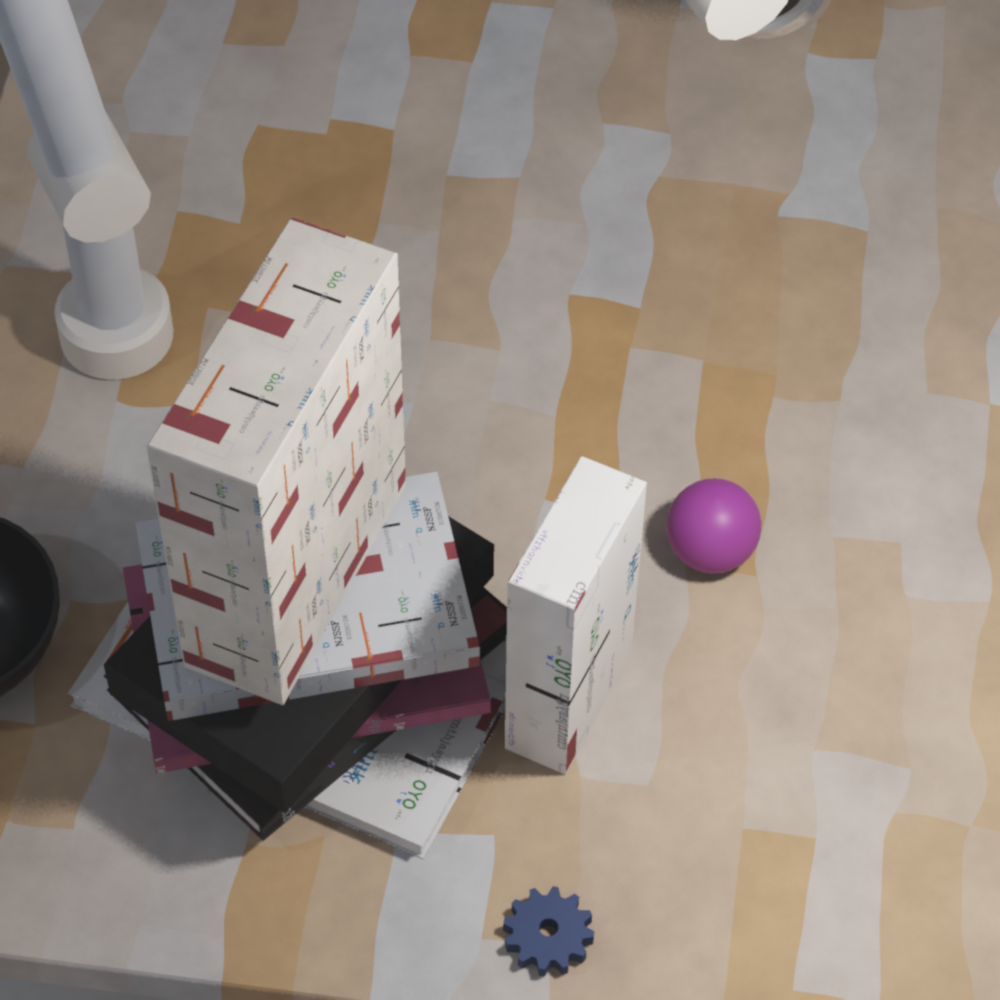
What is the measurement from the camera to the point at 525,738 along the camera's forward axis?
1547mm

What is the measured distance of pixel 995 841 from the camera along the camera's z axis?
60.51 inches

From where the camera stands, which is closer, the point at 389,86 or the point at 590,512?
the point at 590,512

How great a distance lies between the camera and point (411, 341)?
5.698 ft

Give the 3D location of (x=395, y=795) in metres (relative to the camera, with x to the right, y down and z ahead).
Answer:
(-0.059, 0.167, 1.534)

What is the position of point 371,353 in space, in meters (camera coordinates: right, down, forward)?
(-0.066, -0.075, 1.396)

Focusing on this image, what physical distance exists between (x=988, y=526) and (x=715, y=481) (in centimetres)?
17.8

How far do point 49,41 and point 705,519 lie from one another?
1.523 ft

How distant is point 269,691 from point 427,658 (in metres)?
0.090

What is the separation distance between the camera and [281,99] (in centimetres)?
185.4

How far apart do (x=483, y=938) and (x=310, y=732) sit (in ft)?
0.493

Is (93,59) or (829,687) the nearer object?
(829,687)

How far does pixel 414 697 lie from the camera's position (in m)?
1.534

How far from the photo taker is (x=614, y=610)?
150.9 centimetres

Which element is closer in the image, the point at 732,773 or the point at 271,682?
the point at 271,682

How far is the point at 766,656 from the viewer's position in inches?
63.20

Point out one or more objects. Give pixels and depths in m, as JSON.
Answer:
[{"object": "ball", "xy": [714, 525], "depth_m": 1.595}, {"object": "gear", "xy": [544, 945], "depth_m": 1.488}]

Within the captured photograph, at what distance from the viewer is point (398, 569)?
1516 millimetres
